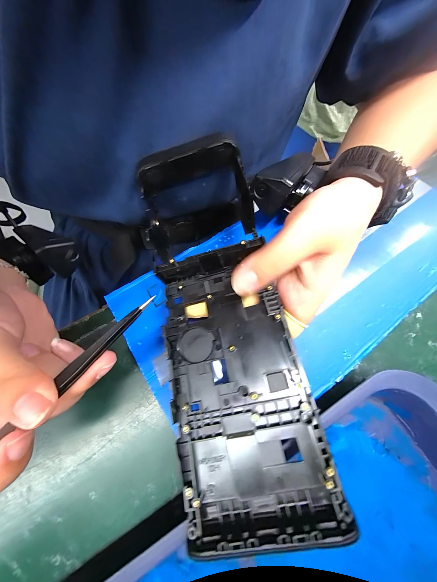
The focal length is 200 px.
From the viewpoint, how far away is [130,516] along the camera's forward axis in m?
0.12

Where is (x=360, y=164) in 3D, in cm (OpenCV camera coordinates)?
(9.2, -8.2, 12.8)

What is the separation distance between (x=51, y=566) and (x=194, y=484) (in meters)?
0.11

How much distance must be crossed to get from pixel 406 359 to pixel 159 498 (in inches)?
8.19

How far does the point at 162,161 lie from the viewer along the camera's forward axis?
0.430ft

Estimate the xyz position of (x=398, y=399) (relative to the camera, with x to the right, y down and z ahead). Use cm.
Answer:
(12.2, 7.4, 13.4)

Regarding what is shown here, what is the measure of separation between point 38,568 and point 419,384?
0.25 m

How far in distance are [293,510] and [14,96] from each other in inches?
9.51

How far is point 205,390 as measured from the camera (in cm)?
11.5

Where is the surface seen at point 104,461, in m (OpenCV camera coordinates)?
(-0.075, 0.112, 0.130)

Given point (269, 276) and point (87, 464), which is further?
point (87, 464)

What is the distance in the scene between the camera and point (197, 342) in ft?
0.42

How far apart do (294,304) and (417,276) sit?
5.72 inches

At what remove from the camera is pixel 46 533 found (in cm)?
11.9

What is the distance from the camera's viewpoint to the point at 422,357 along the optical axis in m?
0.16

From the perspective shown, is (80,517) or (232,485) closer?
(232,485)

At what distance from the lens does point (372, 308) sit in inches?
6.57

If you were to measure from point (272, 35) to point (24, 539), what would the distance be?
325 millimetres

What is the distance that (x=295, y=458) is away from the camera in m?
0.10

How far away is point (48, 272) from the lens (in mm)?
169

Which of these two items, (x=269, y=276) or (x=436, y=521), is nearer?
(x=269, y=276)
